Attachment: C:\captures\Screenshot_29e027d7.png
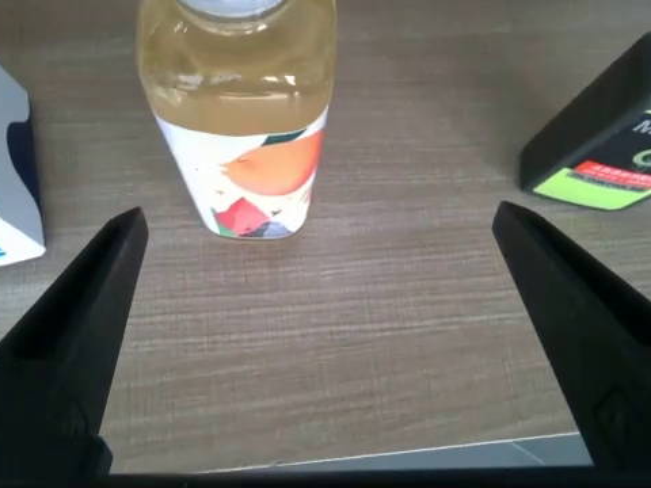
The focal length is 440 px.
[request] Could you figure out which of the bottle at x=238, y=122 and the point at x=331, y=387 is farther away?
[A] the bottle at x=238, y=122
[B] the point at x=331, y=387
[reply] [B] the point at x=331, y=387
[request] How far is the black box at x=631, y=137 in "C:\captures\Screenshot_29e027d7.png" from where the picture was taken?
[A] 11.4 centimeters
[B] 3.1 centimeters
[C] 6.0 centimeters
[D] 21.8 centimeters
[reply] [D] 21.8 centimeters
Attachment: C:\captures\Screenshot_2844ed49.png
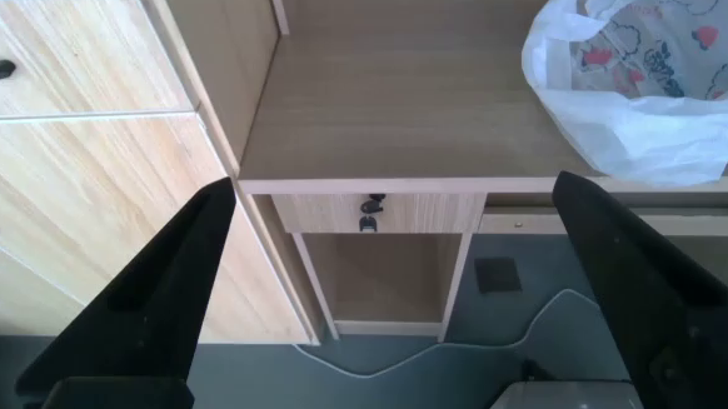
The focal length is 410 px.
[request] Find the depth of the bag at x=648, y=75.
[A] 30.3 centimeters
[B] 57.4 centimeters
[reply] [B] 57.4 centimeters
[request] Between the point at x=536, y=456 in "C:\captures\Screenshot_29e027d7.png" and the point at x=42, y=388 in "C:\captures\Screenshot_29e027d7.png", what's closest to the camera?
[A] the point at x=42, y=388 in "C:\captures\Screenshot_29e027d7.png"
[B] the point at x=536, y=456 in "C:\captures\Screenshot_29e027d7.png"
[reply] [A] the point at x=42, y=388 in "C:\captures\Screenshot_29e027d7.png"
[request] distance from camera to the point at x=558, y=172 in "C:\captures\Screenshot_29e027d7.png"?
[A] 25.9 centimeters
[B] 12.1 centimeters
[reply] [A] 25.9 centimeters
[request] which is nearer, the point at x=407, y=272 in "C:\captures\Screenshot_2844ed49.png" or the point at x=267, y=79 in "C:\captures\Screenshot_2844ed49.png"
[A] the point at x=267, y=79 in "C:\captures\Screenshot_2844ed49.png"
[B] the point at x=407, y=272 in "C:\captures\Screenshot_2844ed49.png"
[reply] [A] the point at x=267, y=79 in "C:\captures\Screenshot_2844ed49.png"
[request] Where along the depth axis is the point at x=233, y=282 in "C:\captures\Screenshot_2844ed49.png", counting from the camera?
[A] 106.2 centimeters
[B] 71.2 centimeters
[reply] [B] 71.2 centimeters
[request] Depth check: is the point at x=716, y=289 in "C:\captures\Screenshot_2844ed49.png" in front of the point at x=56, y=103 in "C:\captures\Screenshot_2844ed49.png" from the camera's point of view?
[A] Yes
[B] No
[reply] [A] Yes
